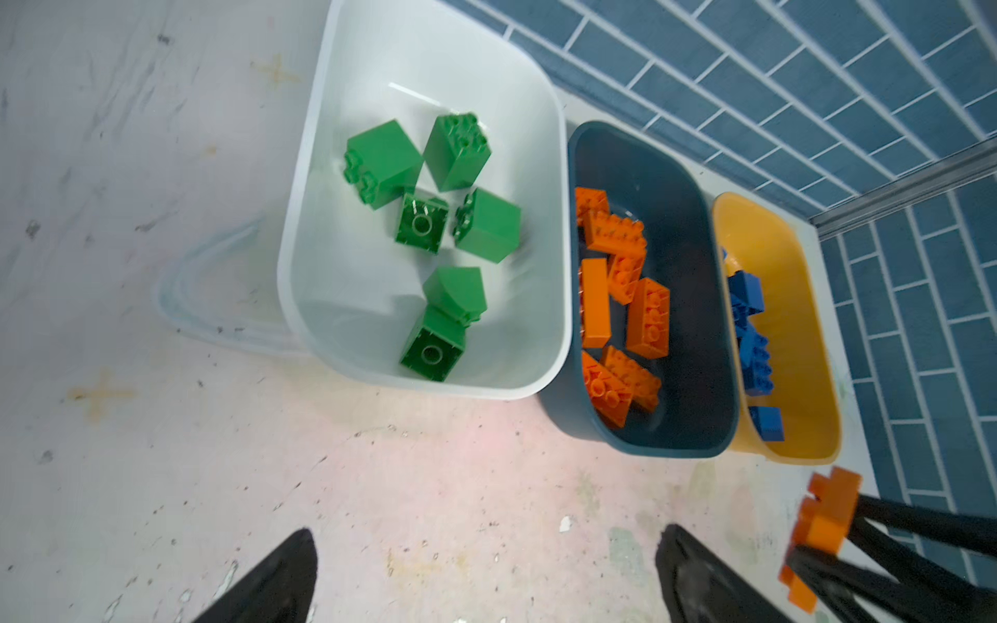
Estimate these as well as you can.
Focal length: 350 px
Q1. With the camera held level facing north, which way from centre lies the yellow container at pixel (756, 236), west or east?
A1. east

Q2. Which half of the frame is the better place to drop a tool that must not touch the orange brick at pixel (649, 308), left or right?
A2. left

